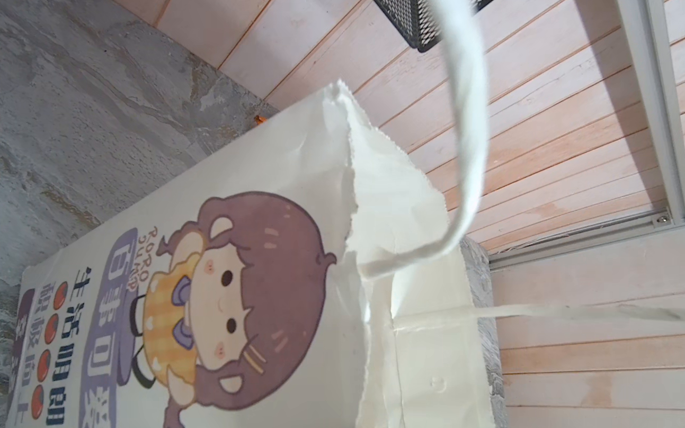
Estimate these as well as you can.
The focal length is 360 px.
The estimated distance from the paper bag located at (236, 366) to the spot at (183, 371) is 25 mm.
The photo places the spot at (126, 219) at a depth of 177 mm.
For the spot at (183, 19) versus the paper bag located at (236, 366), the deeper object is the spot at (183, 19).
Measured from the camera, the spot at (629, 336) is 671 mm away.
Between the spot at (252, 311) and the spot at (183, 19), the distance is 382 mm.
